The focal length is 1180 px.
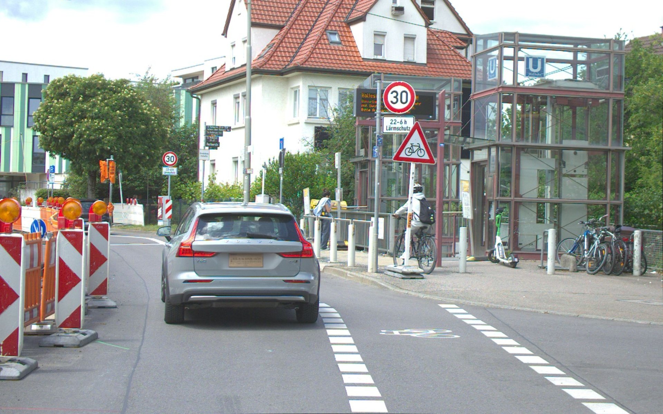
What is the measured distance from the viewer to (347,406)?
28.7 ft

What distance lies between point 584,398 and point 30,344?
18.6ft

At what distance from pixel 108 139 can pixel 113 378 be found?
4622 cm

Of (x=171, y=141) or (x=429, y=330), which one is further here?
(x=171, y=141)

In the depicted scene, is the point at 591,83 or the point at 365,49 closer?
the point at 591,83

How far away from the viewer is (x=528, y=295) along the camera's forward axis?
733 inches

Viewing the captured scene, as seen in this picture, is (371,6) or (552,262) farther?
(371,6)

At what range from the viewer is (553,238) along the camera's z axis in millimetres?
23660

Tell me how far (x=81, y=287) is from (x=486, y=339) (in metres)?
4.52

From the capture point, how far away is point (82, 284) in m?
12.3

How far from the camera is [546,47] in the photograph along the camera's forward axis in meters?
25.7

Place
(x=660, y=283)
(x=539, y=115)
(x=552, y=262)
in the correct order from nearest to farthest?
(x=660, y=283), (x=552, y=262), (x=539, y=115)

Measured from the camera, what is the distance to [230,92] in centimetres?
6155

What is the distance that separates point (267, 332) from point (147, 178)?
173 ft

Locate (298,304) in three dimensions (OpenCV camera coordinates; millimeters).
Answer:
(-341, 1125, 13184)

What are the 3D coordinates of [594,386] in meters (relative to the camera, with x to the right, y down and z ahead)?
(2.26, 1.56, 10.11)

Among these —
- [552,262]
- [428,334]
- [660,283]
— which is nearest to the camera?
[428,334]

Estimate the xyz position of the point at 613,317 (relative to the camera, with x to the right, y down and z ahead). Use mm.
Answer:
(3911, 1564, 16265)

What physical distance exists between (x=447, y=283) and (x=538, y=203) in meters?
6.31

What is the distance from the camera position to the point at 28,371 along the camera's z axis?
9795 mm

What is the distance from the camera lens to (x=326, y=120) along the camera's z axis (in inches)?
2147

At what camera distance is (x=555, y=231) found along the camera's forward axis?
2588 cm

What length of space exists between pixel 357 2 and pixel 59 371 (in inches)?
1956
